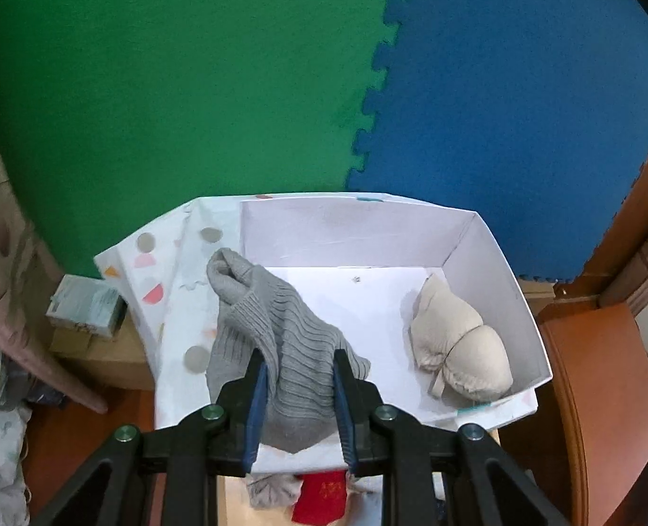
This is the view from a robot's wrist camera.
1. camera to the white box @ x=521, y=305 distance pls
No need to be exact.
26 cm
2. Compare the depth of point x=382, y=448 and point x=211, y=135. Which is farther?
point x=211, y=135
3. Find out if point x=375, y=267 is farther than 90 cm from the camera
Write 1 for yes and 0 for no.
0
4. How long would a straight line from point x=157, y=113 to the white box @ x=521, y=305 be? No need to be exact.
53 cm
5. Which is the more distant of point x=234, y=75 and point x=152, y=217?
point x=152, y=217
